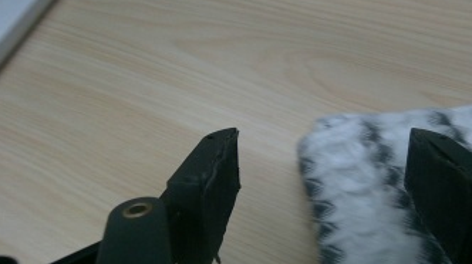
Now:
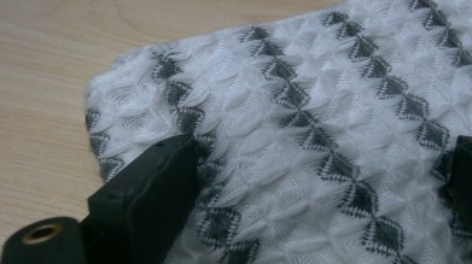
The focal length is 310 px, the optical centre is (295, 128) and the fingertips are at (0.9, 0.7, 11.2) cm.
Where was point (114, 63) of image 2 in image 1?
[319, 121]
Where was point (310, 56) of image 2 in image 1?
out of view
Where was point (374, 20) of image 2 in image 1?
out of view
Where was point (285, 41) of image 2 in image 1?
[465, 129]
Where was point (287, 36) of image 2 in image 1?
[466, 124]
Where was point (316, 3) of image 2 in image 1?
out of view
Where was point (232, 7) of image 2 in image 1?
[408, 83]
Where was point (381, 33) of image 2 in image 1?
out of view
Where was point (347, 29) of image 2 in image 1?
out of view
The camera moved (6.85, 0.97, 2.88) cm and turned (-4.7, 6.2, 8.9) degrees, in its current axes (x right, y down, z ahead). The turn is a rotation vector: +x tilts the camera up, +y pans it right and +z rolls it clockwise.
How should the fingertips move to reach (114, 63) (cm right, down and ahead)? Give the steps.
Same point in image 1: (319, 121)
Lens distortion: small
Without the rotation = (319, 121) rotated by (4.7, -6.2, -8.9) degrees = (282, 95)
Parallax in x = 282 - 114 = 168 px
Pixels from centre = 282 - 295 = -13 px
Depth = (focal length × move right - pixels from centre × move ahead) / parallax = (310 × 6.85 - (-13) × 2.88) / 168 = (2123.5 - (-37.44)) / 168 = 2160.94 / 168 = 12.9 cm
Right of the camera = (x - centre x) × depth / focal length = (114 - 295) × 12.9 / 310 = -7.5 cm
Down from the camera = (y - centre y) × depth / focal length = (63 - 128) × 12.9 / 310 = -2.7 cm
Offset = (right, down, depth) - fingertips = (-7.5, -2.7, 12.9) - (0.9, 0.7, 11.2) = (-8.4, -3.4, 1.7) cm
Is that point where the fingertips would close? no
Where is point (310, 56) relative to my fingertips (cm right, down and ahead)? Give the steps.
Same point in image 1: out of view, so can't triangulate
Estimated depth ≈ 11.8 cm
Right of the camera = (x - centre x) × depth / focal length = (310 - 295) × 11.8 / 310 = 0.6 cm
Down from the camera = (y - centre y) × depth / focal length = (56 - 128) × 11.8 / 310 = -2.7 cm
Offset = (right, down, depth) - fingertips = (0.6, -2.7, 11.8) - (0.9, 0.7, 11.2) = (-0.3, -3.4, 0.6) cm
Is that point where the fingertips would close? no
